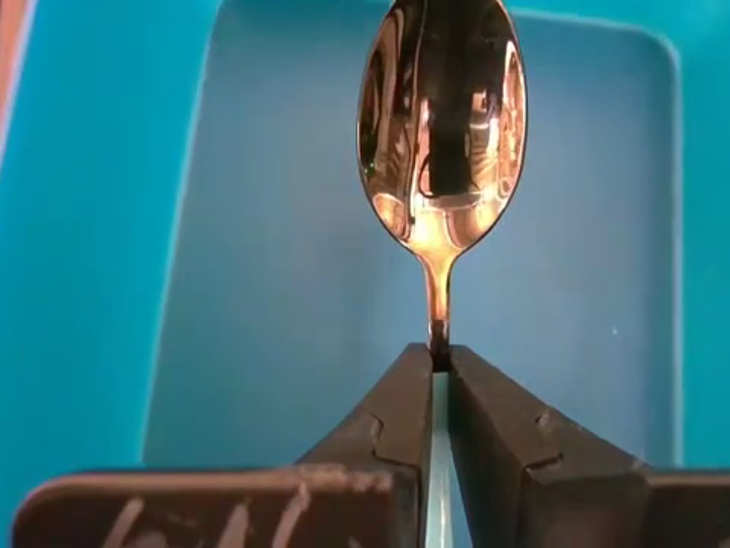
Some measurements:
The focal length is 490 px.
what is distance of the metal spoon near (438, 122) to the camera
Reply in plain English.
The depth is 96 millimeters.
What's the length of the vector from the metal spoon near (438, 122) to the point at (628, 113)? Reply in plain English.
Roughly 101 millimeters.
Find the distance between the point at (374, 125) and the camera. Reply in plain English.
Approximately 99 millimeters.
How far is the point at (125, 101) from where the picture was taken? Reply in plain English.
Looks like 130 millimeters.
Along the viewing direction, how far away is the point at (487, 271)? Reply in plain English.
It's about 152 millimeters away.
